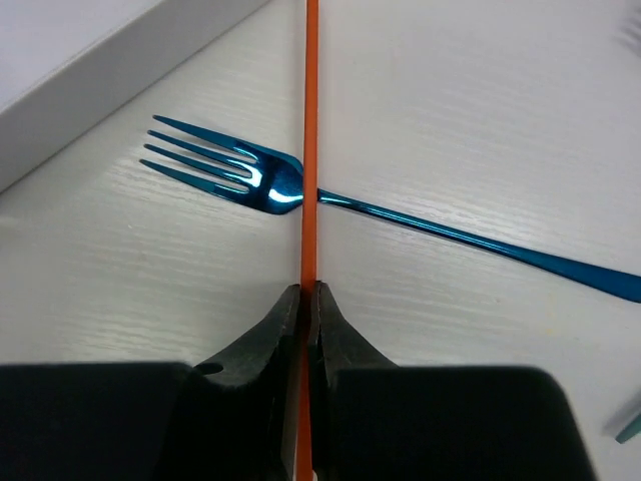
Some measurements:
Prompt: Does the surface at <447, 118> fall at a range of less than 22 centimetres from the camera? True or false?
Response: true

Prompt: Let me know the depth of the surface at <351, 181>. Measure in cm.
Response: Estimated at 15.5 centimetres.

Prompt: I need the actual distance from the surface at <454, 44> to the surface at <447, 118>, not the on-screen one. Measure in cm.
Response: Close to 3.0 centimetres.

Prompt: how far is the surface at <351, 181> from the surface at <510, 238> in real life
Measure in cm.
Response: roughly 7.0 centimetres

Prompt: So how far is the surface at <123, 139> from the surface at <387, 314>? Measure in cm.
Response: I get 12.1 centimetres.

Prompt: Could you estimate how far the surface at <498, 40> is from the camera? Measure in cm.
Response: Roughly 15.9 centimetres from the viewpoint.

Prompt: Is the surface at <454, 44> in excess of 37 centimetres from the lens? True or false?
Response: false

